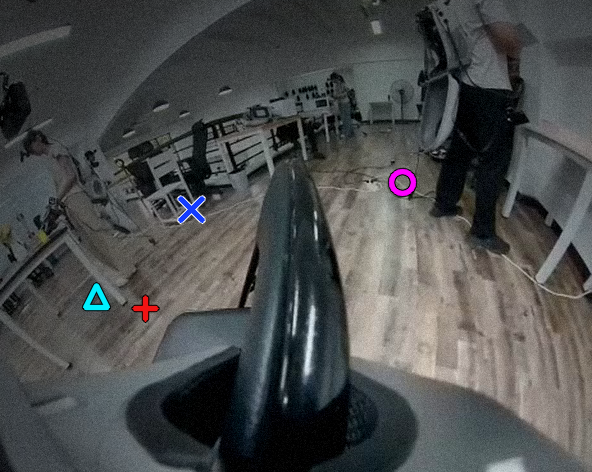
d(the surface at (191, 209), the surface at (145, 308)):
1.8 m.
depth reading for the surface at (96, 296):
1.3 m.
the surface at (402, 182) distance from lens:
2.0 m.
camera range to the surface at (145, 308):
1.1 m.
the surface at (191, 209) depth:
2.5 m.
